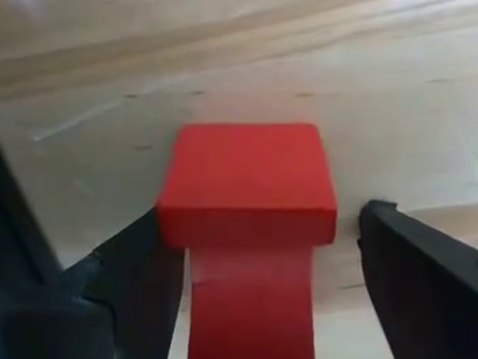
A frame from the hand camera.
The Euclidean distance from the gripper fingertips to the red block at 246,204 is 0.036 m.
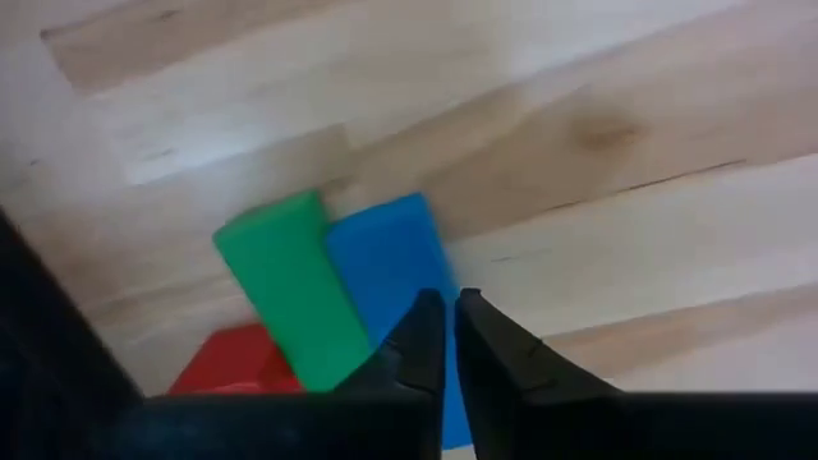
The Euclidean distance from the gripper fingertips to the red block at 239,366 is 0.068 m.
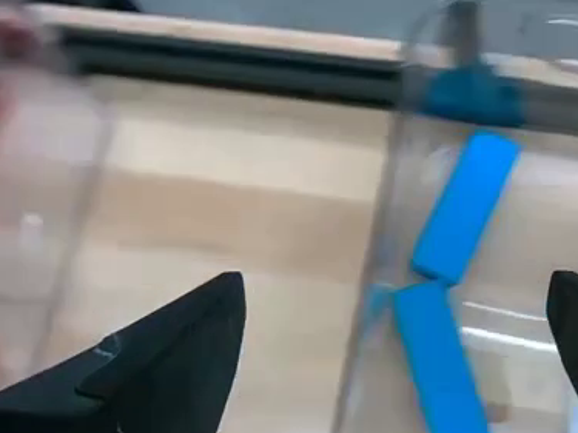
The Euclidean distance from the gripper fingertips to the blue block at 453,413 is 0.127 m.
